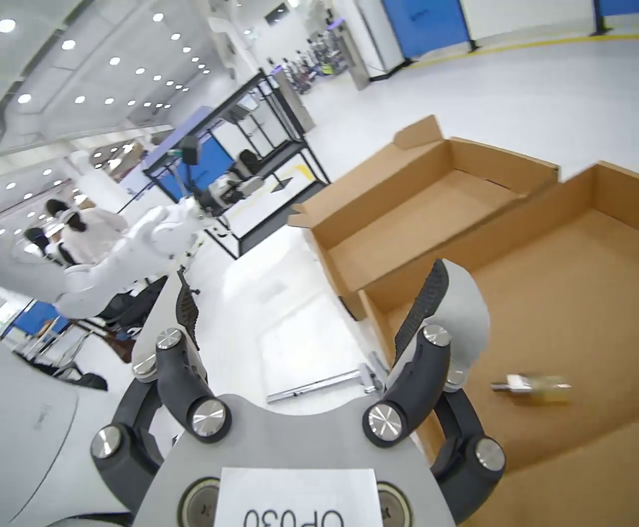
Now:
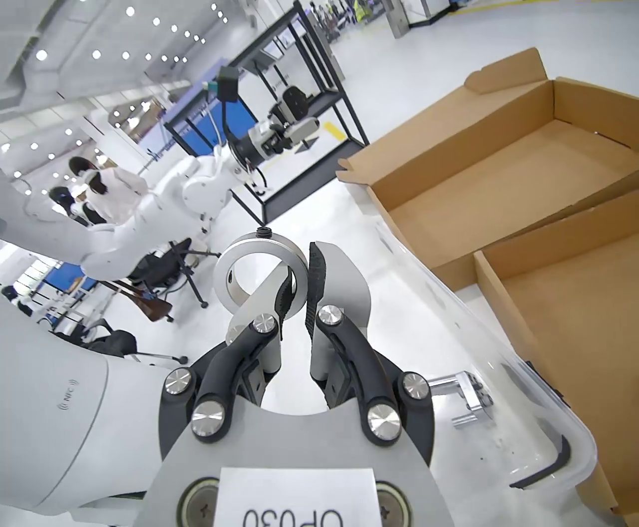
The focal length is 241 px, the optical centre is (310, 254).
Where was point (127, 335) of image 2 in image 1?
[98, 378]
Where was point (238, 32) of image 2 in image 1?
[219, 82]
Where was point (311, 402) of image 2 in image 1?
hidden
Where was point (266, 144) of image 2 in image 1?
[224, 196]
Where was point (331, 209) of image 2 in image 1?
[287, 247]
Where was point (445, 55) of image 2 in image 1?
[403, 104]
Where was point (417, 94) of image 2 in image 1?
[379, 138]
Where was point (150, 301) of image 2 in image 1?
[123, 342]
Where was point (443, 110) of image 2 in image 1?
[377, 162]
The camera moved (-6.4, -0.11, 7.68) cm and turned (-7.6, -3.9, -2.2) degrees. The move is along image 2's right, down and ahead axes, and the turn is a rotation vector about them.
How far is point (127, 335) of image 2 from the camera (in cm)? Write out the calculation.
In image 1: (98, 378)
Lens distortion: too large to triangulate
Estimated depth ≈ 149.6 cm
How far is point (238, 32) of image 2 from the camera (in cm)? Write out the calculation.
In image 1: (219, 82)
Lens distortion: too large to triangulate
Estimated depth ≈ 451.1 cm
